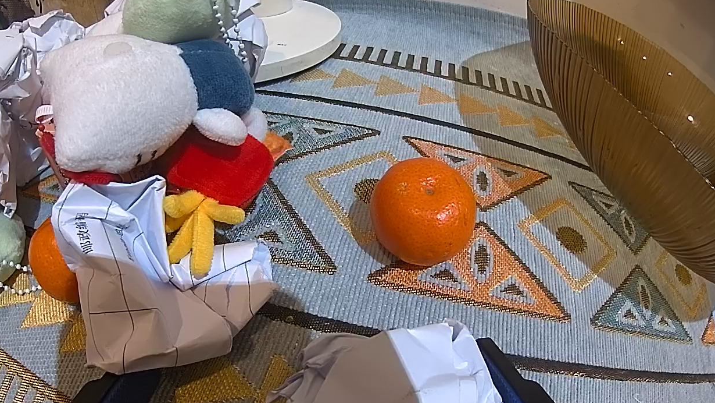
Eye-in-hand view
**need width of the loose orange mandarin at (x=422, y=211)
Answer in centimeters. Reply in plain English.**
The width of the loose orange mandarin at (x=422, y=211) is 3.9 cm.

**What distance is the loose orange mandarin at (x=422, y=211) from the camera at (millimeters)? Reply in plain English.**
In camera coordinates, the loose orange mandarin at (x=422, y=211) has a depth of 115 mm.

